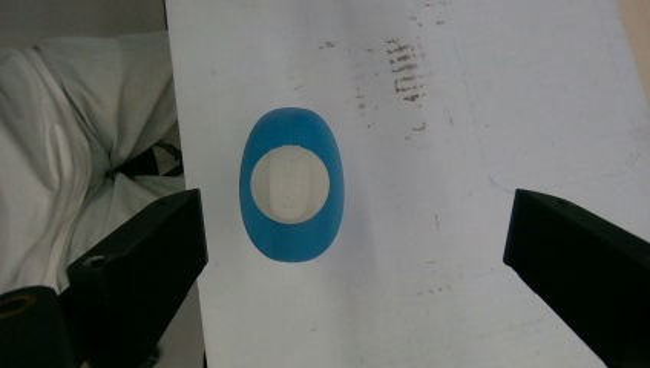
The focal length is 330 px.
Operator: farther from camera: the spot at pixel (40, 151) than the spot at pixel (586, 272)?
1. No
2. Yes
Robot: 2.
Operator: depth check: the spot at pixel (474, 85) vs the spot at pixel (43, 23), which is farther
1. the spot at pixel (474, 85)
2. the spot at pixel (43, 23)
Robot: 2.
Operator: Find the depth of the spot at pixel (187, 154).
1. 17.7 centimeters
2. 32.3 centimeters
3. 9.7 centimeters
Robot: 2.
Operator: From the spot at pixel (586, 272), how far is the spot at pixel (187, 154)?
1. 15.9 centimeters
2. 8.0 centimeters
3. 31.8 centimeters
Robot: 3.
